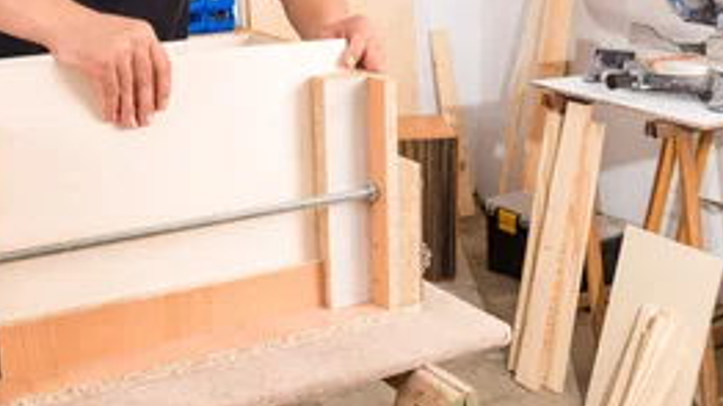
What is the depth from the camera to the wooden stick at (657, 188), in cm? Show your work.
Opposite edges: (671, 136), (652, 231)
Actual size across the line of sight ≈ 26.2 cm
Size in pixels = √((671 - 652)² + (231 - 136)²) = 97 px
Focal length ≈ 1090 px
Depth = focal length × actual size / size in pixels = 1090 × 26.2 / 97 = 294.4 cm
